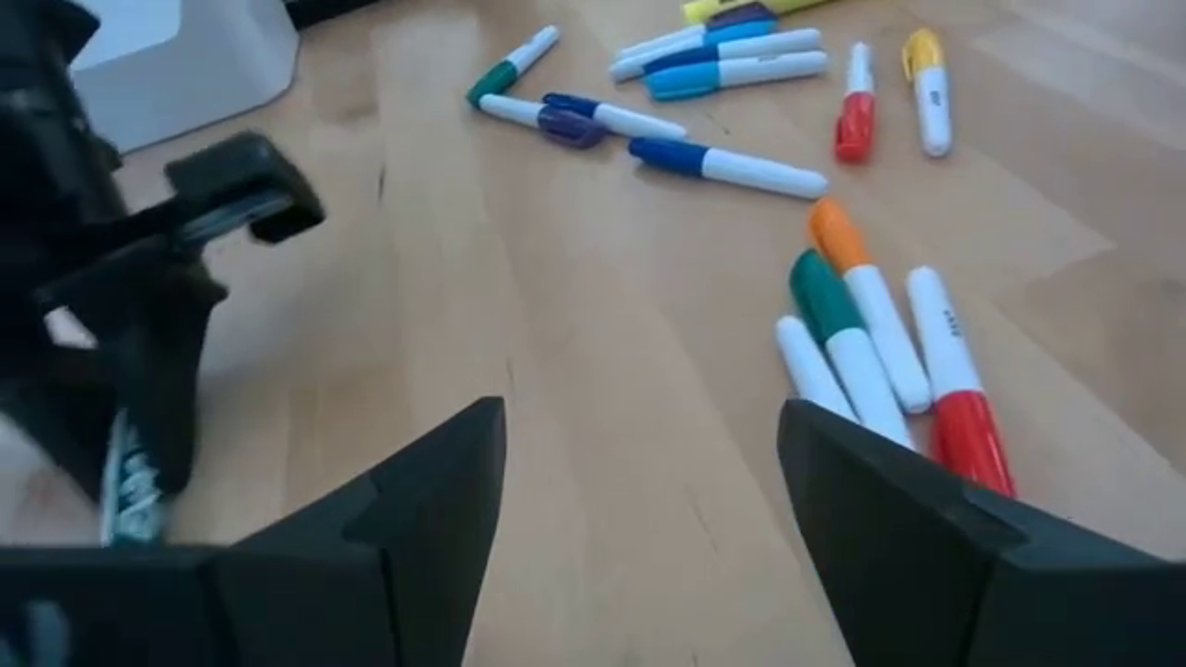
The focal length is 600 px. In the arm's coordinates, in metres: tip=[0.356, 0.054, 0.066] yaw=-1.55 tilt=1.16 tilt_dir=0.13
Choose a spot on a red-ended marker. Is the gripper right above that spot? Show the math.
Red-ended marker: at (970, 454)
Going straight down, the gripper lands at: (693, 581)
Error right in the picture ≈ 0.073 m
Error up in the picture ≈ 0.020 m
Picture right, in the arm's axes = (cos(yaw), sin(yaw)) = (cos(-1.55), sin(-1.55)) = (0.021, -1.000)
Picture up, in the arm's axes = (-sin(yaw), cos(yaw)) = (1.000, 0.021)
Move = error right × picture right + error up × picture up = 0.073 × (0.021, -1.000) + 0.020 × (1.000, 0.021) = (0.022, -0.073) m
New position = tip + move = (0.356, 0.054) + (0.022, -0.073) = (0.378, -0.019) m
Length of the move = √(0.022² + (-0.073)²) = 0.076 m
Lined up (within 0.02 m)? 0.076 ≥ 0.02, so no
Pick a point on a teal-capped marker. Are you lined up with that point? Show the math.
Teal-capped marker: at (821, 295)
Going straight down, the gripper lands at: (693, 581)
Error right in the picture ≈ 0.053 m
Error up in the picture ≈ 0.080 m
Picture right, in the arm's axes = (cos(yaw), sin(yaw)) = (cos(-1.55), sin(-1.55)) = (0.021, -1.000)
Picture up, in the arm's axes = (-sin(yaw), cos(yaw)) = (1.000, 0.021)
Move = error right × picture right + error up × picture up = 0.053 × (0.021, -1.000) + 0.080 × (1.000, 0.021) = (0.081, -0.051) m
New position = tip + move = (0.356, 0.054) + (0.081, -0.051) = (0.437, 0.003) m
Length of the move = √(0.081² + (-0.051)²) = 0.096 m
Lined up (within 0.02 m)? 0.096 ≥ 0.02, so no
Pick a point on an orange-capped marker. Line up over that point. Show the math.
Orange-capped marker: at (838, 241)
Going straight down, the gripper lands at: (693, 581)
Error right in the picture ≈ 0.064 m
Error up in the picture ≈ 0.103 m
Picture right, in the arm's axes = (cos(yaw), sin(yaw)) = (cos(-1.55), sin(-1.55)) = (0.021, -1.000)
Picture up, in the arm's axes = (-sin(yaw), cos(yaw)) = (1.000, 0.021)
Move = error right × picture right + error up × picture up = 0.064 × (0.021, -1.000) + 0.103 × (1.000, 0.021) = (0.104, -0.062) m
New position = tip + move = (0.356, 0.054) + (0.104, -0.062) = (0.460, -0.008) m
Length of the move = √(0.104² + (-0.062)²) = 0.121 m
Lined up before the move (within 0.02 m)? 0.121 ≥ 0.02, so no
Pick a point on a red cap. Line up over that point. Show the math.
Red cap: at (855, 126)
Going straight down, the gripper lands at: (693, 581)
Error right in the picture ≈ 0.090 m
Error up in the picture ≈ 0.168 m
Picture right, in the arm's axes = (cos(yaw), sin(yaw)) = (cos(-1.55), sin(-1.55)) = (0.021, -1.000)
Picture up, in the arm's axes = (-sin(yaw), cos(yaw)) = (1.000, 0.021)
Move = error right × picture right + error up × picture up = 0.090 × (0.021, -1.000) + 0.168 × (1.000, 0.021) = (0.170, -0.086) m
New position = tip + move = (0.356, 0.054) + (0.170, -0.086) = (0.526, -0.032) m
Length of the move = √(0.170² + (-0.086)²) = 0.191 m
Lined up before the move (within 0.02 m)? 0.191 ≥ 0.02, so no
